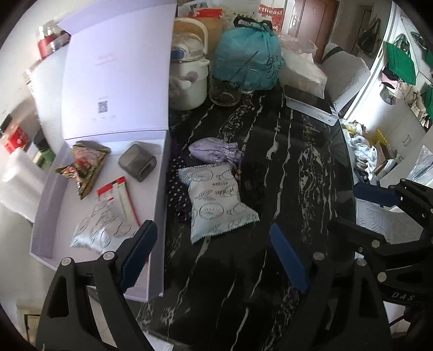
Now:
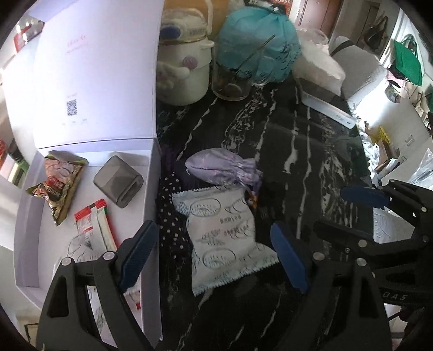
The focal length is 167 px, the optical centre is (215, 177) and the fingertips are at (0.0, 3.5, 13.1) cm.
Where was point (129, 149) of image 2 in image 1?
[147, 139]
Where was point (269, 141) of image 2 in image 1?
[255, 136]
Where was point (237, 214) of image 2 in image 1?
[225, 181]
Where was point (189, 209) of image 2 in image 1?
[190, 177]
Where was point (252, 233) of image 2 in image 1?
[236, 194]
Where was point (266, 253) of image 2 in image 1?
[249, 211]
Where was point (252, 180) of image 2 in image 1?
[235, 157]
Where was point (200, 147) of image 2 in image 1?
[199, 139]
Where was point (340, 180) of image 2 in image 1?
[318, 166]
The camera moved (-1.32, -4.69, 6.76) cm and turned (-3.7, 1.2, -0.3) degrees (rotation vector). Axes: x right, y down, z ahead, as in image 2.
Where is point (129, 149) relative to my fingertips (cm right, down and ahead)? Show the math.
In image 1: (147, 139)
Lens distortion: too large to triangulate
Estimated depth ≈ 19.2 cm
Right of the camera ≈ -11.1 cm
Down from the camera ≈ -3.5 cm
From the fingertips = (right, down, depth) - fingertips = (-11.1, -3.5, 19.2) - (0.0, 3.5, 13.1) = (-11.1, -7.0, 6.1) cm
Is that point where the fingertips would close? no
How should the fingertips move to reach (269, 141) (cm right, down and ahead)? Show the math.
In image 1: (255, 136)
Lens distortion: too large to triangulate
Estimated depth ≈ 25.5 cm
Right of the camera ≈ 8.7 cm
Down from the camera ≈ -5.7 cm
From the fingertips = (right, down, depth) - fingertips = (8.7, -5.7, 25.5) - (0.0, 3.5, 13.1) = (8.7, -9.2, 12.4) cm
Is that point where the fingertips would close? no
